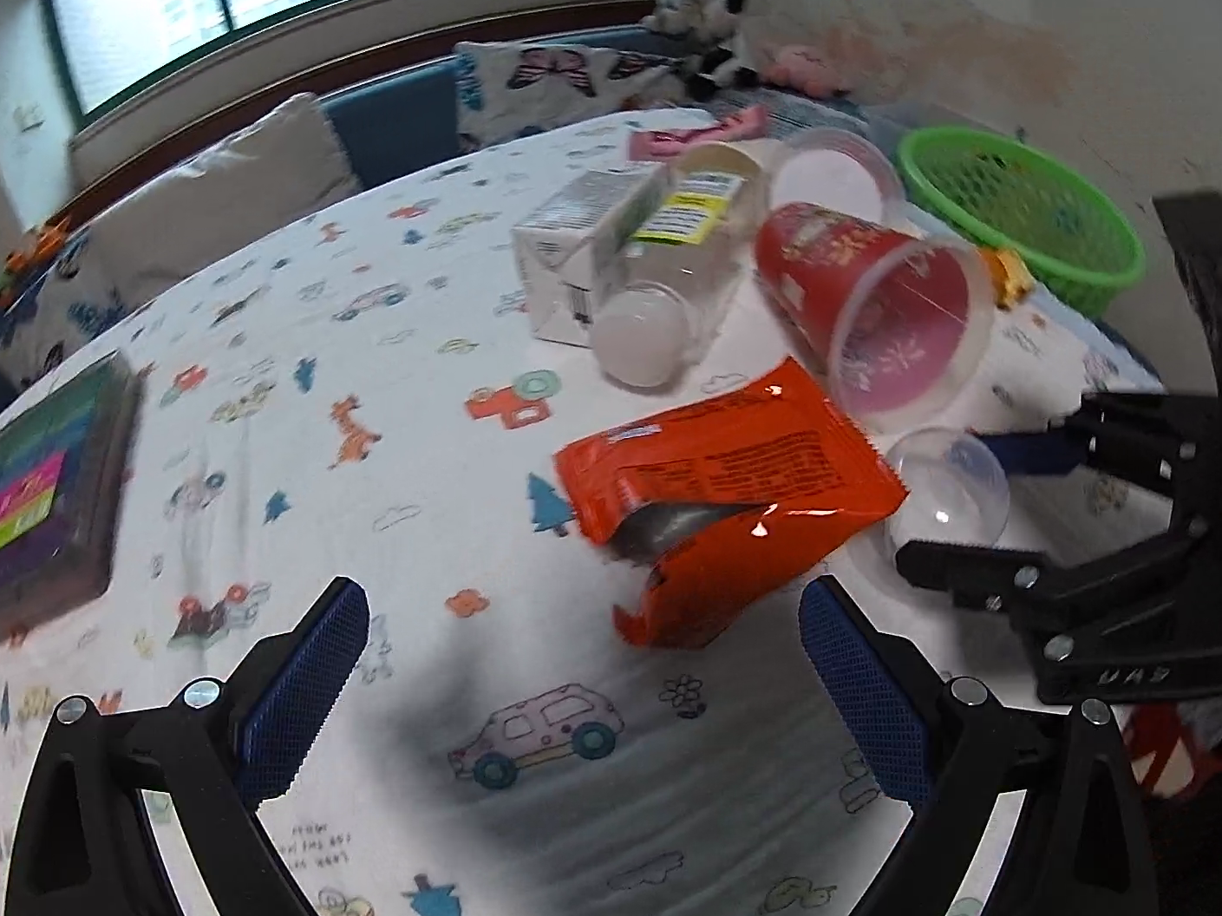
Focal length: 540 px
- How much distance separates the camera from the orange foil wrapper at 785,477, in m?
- Its depth is about 0.162m.
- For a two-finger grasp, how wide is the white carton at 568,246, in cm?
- About 4.7cm across.
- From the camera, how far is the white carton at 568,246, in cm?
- The camera is 22.5cm from the white carton at 568,246.
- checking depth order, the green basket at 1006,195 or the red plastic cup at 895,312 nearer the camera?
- Closer: the red plastic cup
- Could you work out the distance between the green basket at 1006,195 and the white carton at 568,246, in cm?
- I get 55.5cm.
